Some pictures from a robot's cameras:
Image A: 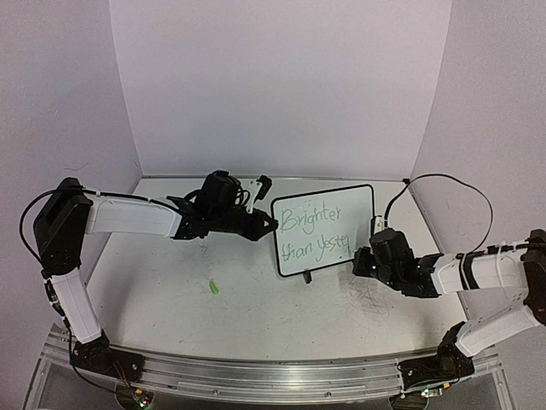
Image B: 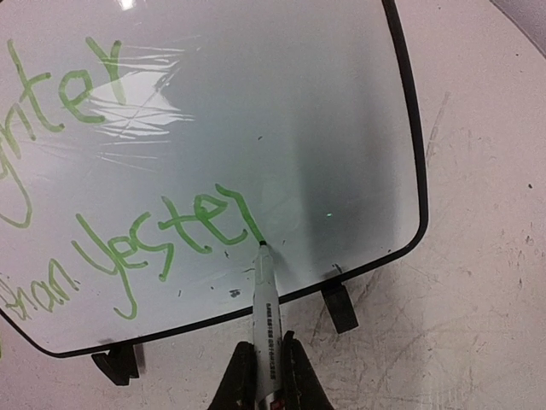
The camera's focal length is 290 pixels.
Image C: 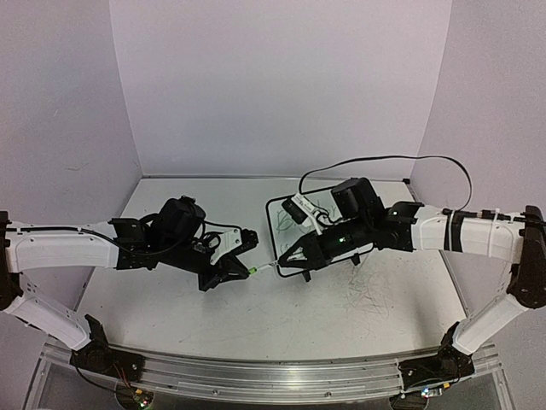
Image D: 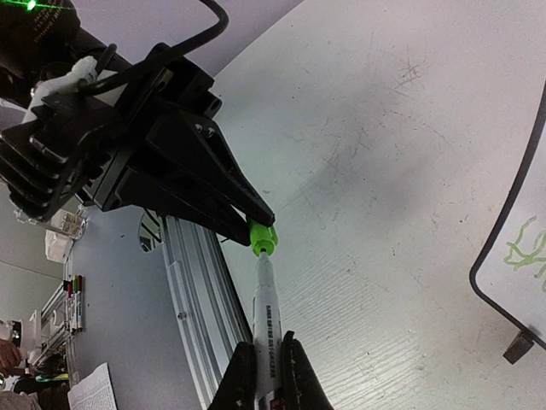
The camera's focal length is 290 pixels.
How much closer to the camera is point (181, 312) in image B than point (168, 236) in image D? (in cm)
30.1 cm
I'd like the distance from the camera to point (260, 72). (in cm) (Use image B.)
approx. 10.9 cm
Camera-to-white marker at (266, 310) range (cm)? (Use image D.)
approx. 10.3 cm
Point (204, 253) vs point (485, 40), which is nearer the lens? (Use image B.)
point (204, 253)
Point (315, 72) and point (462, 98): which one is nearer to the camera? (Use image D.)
point (462, 98)
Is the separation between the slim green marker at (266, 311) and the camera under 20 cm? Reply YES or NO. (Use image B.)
YES
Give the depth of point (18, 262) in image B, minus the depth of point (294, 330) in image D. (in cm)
-16.6 cm
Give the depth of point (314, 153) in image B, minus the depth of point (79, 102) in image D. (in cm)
4.7 cm
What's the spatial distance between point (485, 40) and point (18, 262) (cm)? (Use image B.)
approx. 48.7 cm
